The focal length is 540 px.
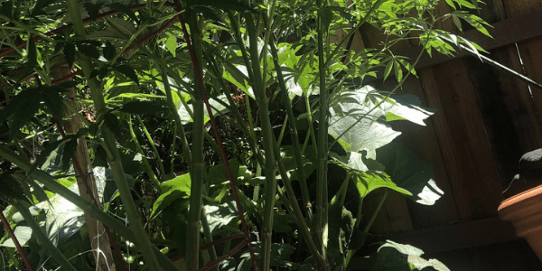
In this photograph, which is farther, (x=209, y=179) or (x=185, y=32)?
(x=209, y=179)

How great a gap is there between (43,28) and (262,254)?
583mm

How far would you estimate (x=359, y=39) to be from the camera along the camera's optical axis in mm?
2152

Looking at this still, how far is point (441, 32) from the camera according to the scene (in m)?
1.18

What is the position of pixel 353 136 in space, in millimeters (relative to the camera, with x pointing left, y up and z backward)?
(-264, -4, -1730)

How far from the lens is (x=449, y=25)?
2.01m

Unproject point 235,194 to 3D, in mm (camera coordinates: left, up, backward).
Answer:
(54, -90, -819)

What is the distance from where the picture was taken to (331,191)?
7.13 ft

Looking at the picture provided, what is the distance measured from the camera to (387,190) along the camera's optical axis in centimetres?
181

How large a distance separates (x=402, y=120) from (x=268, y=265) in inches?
51.5

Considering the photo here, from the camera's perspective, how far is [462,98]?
6.53 feet

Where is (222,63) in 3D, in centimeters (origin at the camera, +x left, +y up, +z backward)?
(9, 14, -103)

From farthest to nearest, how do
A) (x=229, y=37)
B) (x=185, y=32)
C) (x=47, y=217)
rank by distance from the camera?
(x=229, y=37) > (x=47, y=217) > (x=185, y=32)

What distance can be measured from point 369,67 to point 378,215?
103cm

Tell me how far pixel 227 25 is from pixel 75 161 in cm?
46

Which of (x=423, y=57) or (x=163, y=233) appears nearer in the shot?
(x=163, y=233)

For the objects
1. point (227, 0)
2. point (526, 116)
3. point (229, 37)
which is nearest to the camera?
point (227, 0)

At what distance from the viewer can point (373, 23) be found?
47.4 inches

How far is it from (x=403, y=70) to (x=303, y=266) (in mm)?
1034

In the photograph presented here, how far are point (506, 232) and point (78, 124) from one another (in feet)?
4.96

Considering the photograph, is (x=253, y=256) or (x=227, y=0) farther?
(x=253, y=256)

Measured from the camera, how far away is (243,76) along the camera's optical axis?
40.4 inches

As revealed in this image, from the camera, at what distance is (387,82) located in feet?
7.01
